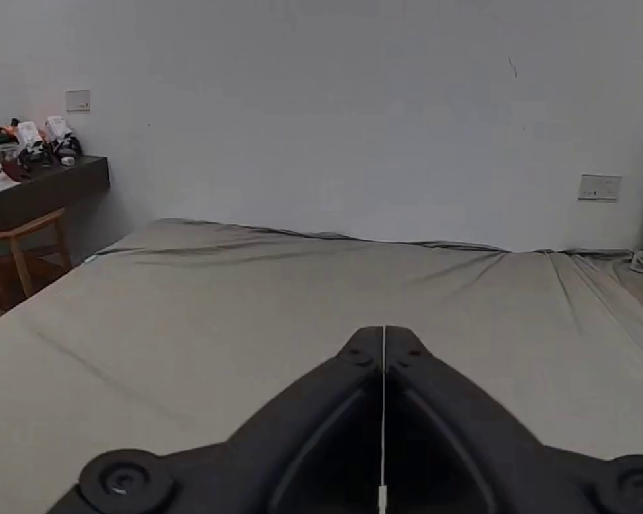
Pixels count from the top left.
Of point (238, 232) and point (424, 117), the camera is closer to point (424, 117).
Measured point to point, point (97, 258) and point (238, 232) are 20.8 in apart.
The camera's distance to point (450, 247) comes out to 51.2 in.
The straight-line distance between point (569, 193) and point (424, 117) is 24.0 in.
The depth of point (569, 193) is 44.6 in.
Comparing point (116, 118) with point (539, 259), the object at greater depth is point (116, 118).
